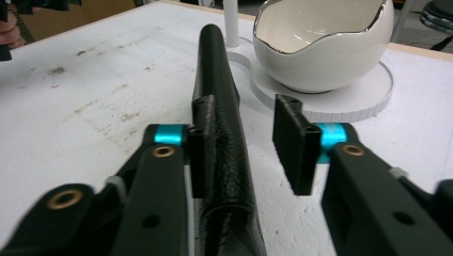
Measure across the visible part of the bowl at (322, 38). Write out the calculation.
Real size ≈ 12.1 cm
Edges: (254, 46), (386, 46)
Size in the image = 386 - 254 = 132 px
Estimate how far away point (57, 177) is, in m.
0.217
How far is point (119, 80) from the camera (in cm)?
34.2
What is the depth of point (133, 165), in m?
0.075
